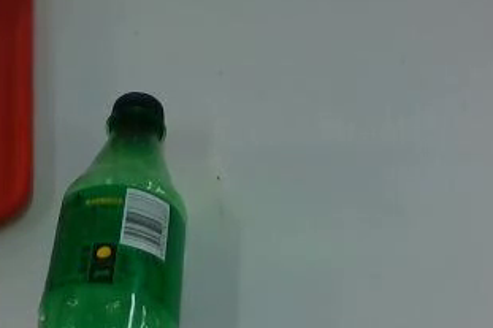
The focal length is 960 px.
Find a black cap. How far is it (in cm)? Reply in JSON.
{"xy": [137, 116], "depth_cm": 50.5}
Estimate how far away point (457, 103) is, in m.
0.560
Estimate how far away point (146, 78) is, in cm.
58.4
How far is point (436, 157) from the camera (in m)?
0.534
